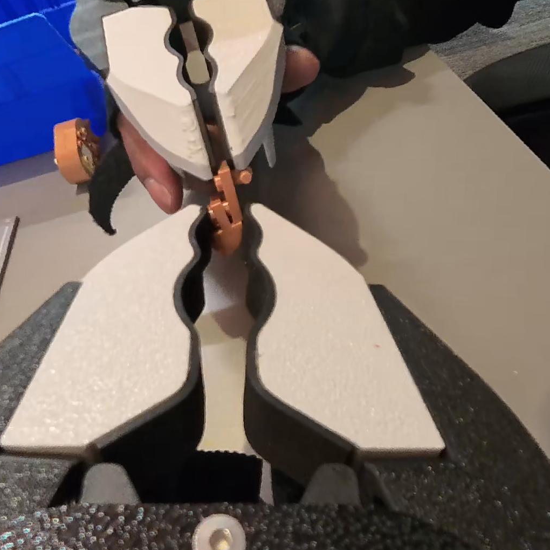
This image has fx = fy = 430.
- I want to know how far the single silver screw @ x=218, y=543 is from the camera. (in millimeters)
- 54 mm.
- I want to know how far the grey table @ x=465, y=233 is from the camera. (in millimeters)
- 228 mm.
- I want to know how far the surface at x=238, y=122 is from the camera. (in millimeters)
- 124 mm.
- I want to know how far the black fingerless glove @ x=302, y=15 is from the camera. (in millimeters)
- 277 mm.
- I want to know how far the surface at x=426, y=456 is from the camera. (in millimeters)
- 67 mm.
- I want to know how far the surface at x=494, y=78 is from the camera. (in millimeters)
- 444 mm.
